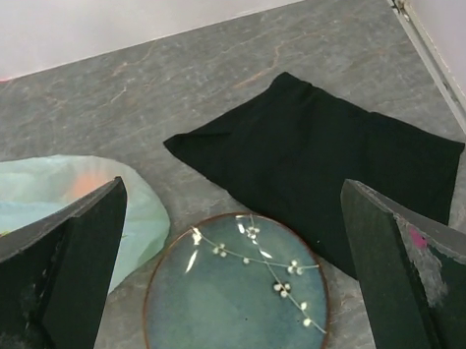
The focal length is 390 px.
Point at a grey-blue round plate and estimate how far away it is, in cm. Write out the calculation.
Position in the image: (236, 302)
Endpoints: (146, 291), (326, 291)
Apparent span = 326 − 146 = 180 px
Real span ≈ 20.7 cm
Distance = focal length × real span ÷ apparent span = 390 × 20.7 ÷ 180 = 44.9 cm
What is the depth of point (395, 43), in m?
0.605
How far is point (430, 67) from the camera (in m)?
0.588
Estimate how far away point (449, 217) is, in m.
0.450
